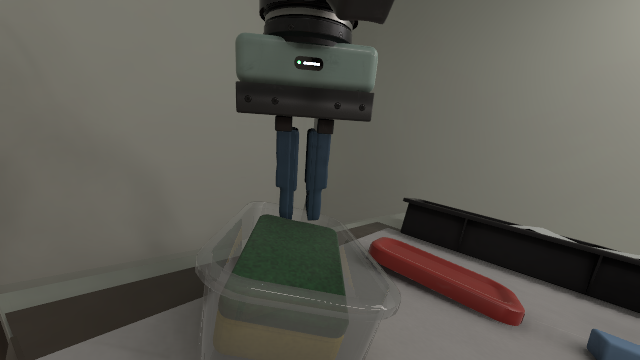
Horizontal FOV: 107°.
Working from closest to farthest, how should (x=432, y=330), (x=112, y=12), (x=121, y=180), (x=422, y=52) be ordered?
(x=432, y=330) < (x=112, y=12) < (x=121, y=180) < (x=422, y=52)

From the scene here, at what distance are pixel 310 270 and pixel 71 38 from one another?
0.77 meters

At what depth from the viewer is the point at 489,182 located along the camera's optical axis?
1.06m

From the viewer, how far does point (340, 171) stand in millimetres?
1423

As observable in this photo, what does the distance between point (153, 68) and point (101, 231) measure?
0.48 meters

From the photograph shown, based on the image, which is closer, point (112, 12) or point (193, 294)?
point (193, 294)

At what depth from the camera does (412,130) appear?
1.24 m

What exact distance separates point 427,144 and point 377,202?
38.8cm

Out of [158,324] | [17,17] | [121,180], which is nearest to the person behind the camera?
[158,324]

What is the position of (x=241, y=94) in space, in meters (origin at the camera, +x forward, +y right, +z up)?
(0.160, -0.052, 0.057)

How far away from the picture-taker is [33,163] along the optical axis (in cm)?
53.0

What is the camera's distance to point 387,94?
132.2 cm

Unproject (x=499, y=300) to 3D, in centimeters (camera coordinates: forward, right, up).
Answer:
(24.6, 18.4, -12.3)

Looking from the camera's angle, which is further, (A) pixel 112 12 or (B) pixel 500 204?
(B) pixel 500 204

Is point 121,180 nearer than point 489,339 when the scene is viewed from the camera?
No

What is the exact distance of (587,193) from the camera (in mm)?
911

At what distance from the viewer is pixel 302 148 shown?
1368 mm

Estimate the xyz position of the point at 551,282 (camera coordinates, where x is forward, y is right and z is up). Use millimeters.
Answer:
(440, 423, -188)

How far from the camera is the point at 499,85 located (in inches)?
42.32

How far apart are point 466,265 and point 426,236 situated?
0.12 metres

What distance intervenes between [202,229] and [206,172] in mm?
227

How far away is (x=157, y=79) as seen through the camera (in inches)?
27.21

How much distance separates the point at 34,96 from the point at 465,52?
151.6 cm
